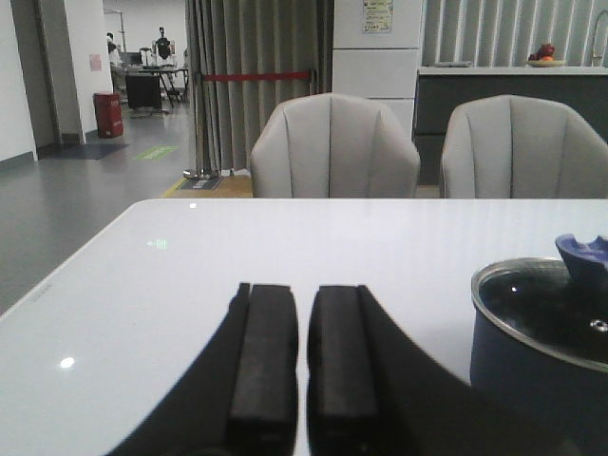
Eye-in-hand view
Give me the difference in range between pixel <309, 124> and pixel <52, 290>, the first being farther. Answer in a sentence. I'd say 822 mm.
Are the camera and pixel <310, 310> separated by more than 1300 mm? no
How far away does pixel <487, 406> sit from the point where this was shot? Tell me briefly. Roughly 73 mm.
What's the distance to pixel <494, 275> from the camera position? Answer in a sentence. Pixel <494, 275> sits about 429 mm away.
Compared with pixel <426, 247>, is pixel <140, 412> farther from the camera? no
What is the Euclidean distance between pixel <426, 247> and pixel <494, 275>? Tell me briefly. Approximately 276 mm.
